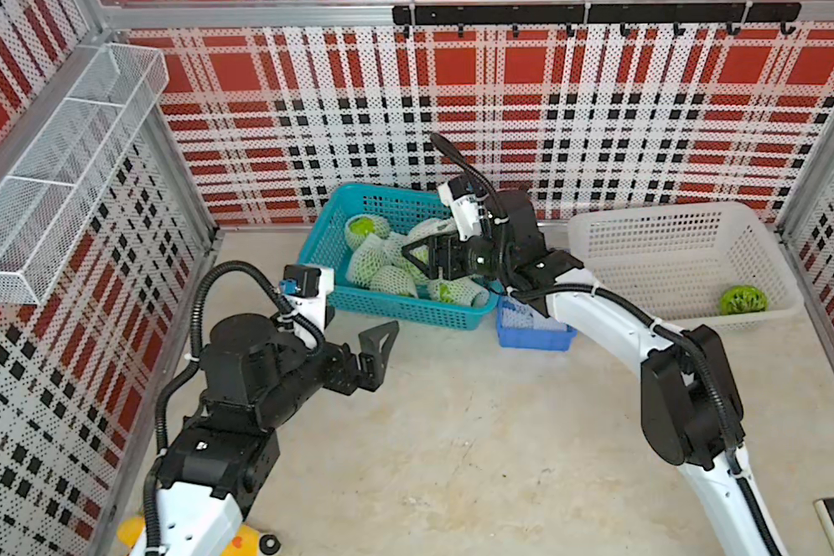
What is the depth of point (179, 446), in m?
0.54
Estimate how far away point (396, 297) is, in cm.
101.7
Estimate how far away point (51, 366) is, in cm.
82.6
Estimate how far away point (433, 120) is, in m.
1.10
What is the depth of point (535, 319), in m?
1.04
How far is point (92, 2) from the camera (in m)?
0.88
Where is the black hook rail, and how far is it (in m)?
(413, 14), 0.896 m
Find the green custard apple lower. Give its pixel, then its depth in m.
(736, 299), 1.031 m
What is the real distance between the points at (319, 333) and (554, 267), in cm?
30.6
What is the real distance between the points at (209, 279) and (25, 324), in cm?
41.1
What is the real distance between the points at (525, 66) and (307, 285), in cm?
59.3
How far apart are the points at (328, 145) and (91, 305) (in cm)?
47.4
